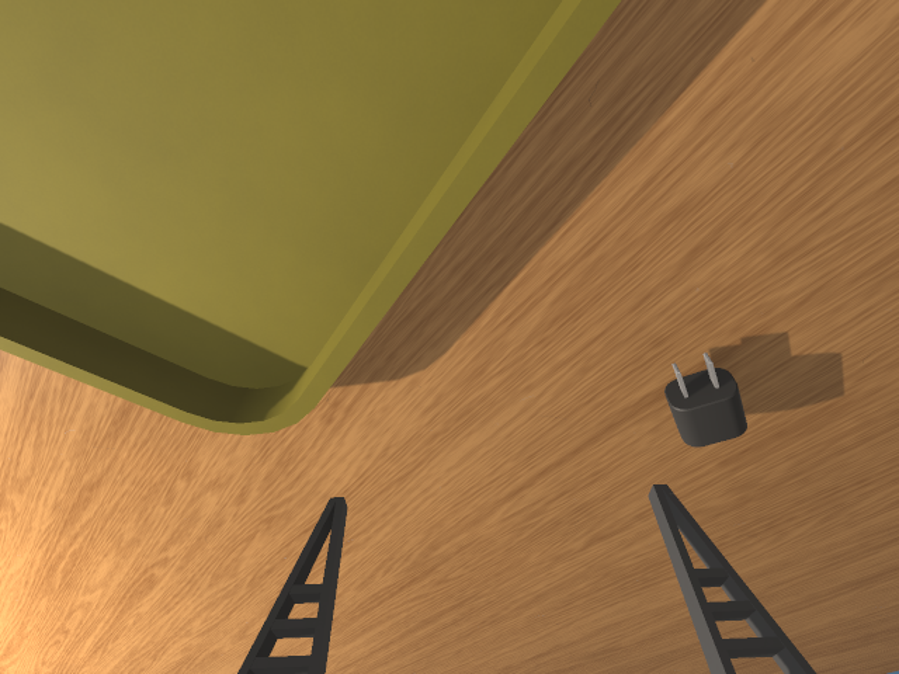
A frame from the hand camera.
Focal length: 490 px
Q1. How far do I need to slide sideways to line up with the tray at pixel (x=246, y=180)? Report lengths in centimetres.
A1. Left 7.9 centimetres

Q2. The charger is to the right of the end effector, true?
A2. Yes

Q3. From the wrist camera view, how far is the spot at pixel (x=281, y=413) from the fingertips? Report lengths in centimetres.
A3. 12.6 centimetres

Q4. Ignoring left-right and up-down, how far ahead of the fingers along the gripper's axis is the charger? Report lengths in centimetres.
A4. 7.0 centimetres

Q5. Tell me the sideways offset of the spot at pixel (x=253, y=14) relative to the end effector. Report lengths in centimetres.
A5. Left 6.4 centimetres

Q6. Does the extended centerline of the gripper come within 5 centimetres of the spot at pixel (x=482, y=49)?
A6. No

